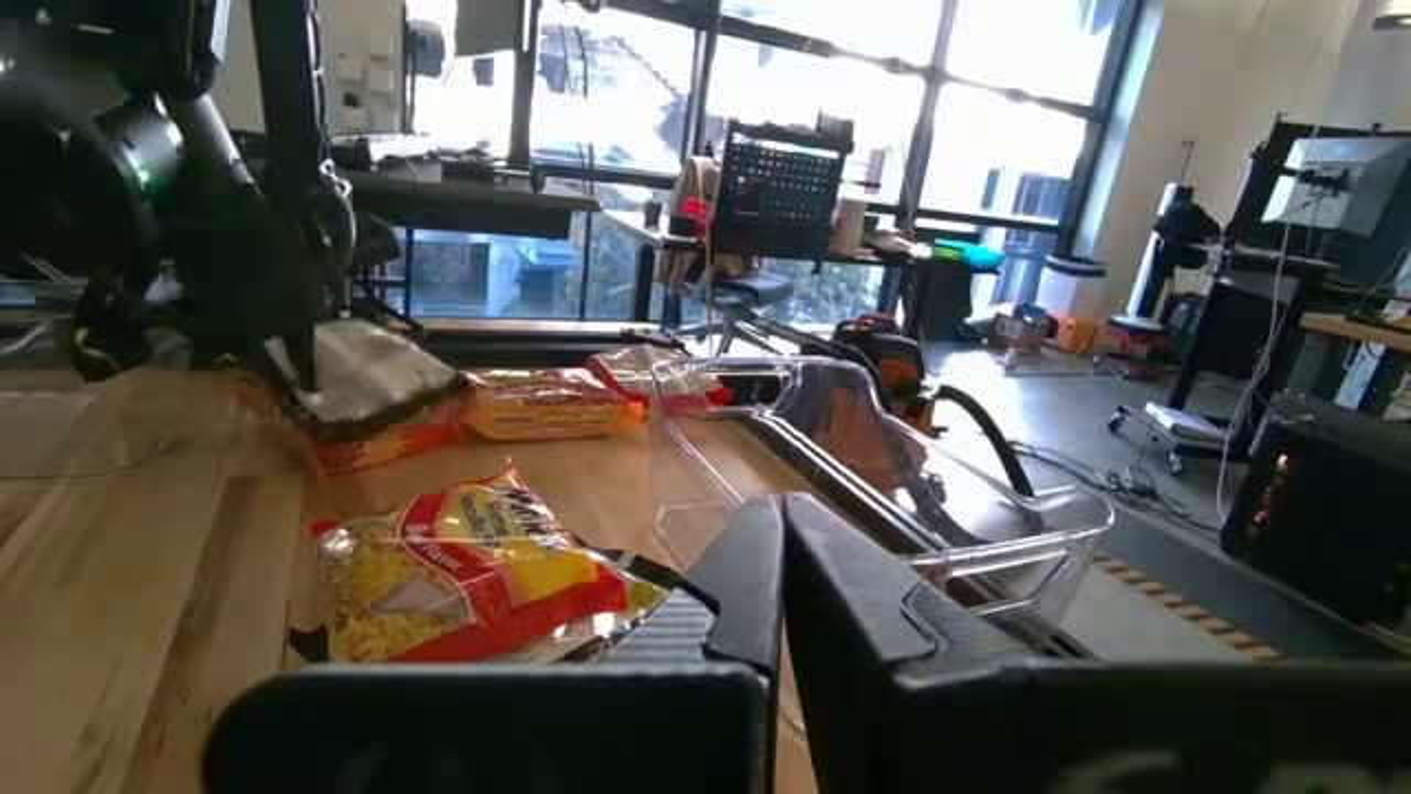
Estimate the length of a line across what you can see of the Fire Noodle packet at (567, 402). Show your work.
Physical size: about 12.9 cm
Opposite edges: (470, 406), (628, 401)
Size in pixels = sqrt((628 - 470)^2 + (406 - 401)^2) = 158 px
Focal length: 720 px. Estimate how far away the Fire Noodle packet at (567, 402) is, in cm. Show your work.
Depth = focal length * physical size / size in pixels = 720 * 12.9 / 158 = 58.8 cm
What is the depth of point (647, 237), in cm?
280.6
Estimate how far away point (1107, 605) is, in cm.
216.7
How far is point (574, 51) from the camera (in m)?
3.489
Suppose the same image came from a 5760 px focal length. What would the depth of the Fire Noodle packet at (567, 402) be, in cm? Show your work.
Depth = focal length * physical size / size in pixels = 5760 * 12.9 / 158 = 470.3 cm
